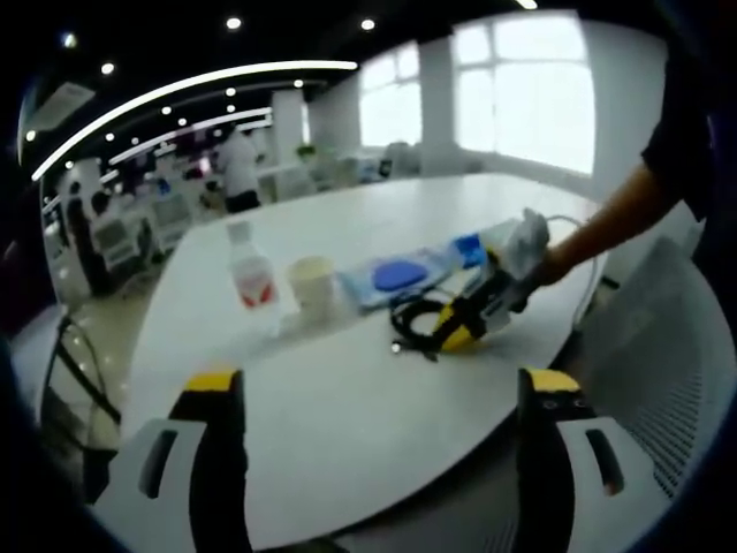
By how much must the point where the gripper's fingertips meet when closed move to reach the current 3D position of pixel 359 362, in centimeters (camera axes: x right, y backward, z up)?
(-1.9, -16.9, -6.5)

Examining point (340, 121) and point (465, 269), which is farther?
point (340, 121)

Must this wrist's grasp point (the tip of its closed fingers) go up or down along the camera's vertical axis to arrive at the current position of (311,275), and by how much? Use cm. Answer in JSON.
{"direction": "up", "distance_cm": 4.3}

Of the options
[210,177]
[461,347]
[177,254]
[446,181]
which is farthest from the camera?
[210,177]

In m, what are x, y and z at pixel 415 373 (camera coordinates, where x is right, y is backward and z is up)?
(0.045, -0.273, -0.124)

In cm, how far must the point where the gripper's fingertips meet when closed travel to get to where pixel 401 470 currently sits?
14.3

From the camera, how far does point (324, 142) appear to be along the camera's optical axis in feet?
18.765

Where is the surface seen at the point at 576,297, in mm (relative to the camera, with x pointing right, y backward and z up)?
(392, -362, -54)

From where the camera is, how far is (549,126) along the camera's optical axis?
164.4cm

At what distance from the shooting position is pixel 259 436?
19.4 cm

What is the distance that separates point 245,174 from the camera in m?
2.309

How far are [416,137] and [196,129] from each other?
3216 millimetres

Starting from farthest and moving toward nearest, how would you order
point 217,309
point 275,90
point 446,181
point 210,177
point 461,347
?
point 275,90 → point 210,177 → point 446,181 → point 217,309 → point 461,347

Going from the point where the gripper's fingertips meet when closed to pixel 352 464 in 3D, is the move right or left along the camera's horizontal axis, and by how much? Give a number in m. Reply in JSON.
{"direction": "left", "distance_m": 0.020}

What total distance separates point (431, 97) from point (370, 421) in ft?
11.823

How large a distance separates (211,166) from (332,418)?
3472mm

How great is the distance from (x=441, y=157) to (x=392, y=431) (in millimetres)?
1996

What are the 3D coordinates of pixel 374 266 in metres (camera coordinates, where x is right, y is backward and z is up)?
(-0.005, -0.476, 0.007)

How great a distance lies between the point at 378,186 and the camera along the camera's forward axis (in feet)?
4.239

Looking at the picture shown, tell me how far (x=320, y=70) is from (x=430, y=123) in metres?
3.531

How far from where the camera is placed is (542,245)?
227 millimetres

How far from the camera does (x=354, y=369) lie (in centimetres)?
28.3

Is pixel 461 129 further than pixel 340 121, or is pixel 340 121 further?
pixel 340 121

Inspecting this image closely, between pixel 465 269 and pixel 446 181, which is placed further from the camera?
pixel 446 181

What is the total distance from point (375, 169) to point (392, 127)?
1.342m

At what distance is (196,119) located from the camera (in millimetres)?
3908

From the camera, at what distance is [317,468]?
170 mm
